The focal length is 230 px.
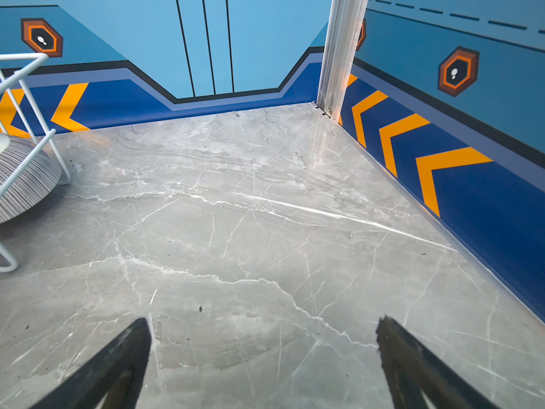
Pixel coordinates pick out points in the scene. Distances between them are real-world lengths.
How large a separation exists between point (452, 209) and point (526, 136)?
0.102m

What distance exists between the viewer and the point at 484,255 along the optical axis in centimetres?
27.6

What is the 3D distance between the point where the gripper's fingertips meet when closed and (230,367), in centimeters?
8.5

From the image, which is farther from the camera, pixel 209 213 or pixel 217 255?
pixel 209 213

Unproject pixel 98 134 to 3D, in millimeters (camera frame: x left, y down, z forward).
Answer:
(271, -102, 342)

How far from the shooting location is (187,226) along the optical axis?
9.12 inches

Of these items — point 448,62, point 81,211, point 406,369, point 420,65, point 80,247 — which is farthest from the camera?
point 420,65

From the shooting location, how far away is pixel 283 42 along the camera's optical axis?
0.401 meters

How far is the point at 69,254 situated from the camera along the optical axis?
0.205 metres

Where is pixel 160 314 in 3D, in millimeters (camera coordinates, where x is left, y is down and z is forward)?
(87, 79, 175)

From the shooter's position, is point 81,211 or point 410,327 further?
point 81,211

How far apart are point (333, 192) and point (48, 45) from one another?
435 mm

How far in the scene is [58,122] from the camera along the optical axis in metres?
0.364

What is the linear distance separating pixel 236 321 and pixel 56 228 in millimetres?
205

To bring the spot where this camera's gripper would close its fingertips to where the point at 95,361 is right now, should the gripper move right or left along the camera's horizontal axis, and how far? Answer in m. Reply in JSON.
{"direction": "left", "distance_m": 0.050}

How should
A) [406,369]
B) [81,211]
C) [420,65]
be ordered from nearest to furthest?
1. [406,369]
2. [81,211]
3. [420,65]

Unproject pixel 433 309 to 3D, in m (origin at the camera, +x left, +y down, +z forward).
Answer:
(-0.128, 0.078, 0.190)

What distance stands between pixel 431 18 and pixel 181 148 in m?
0.352

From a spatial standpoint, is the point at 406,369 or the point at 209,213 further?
the point at 209,213

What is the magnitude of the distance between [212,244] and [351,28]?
0.404 meters

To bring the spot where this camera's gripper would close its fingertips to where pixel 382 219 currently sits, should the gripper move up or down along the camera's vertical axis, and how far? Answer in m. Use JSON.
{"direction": "up", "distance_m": 0.033}

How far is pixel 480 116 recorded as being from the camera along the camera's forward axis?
0.829ft

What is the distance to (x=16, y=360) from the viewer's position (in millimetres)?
150

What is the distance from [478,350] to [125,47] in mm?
516

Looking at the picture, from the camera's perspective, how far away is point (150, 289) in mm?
187

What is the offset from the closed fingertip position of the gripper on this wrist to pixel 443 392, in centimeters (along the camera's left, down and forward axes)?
(-5.0, -0.1, -3.1)

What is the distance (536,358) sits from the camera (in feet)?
0.562
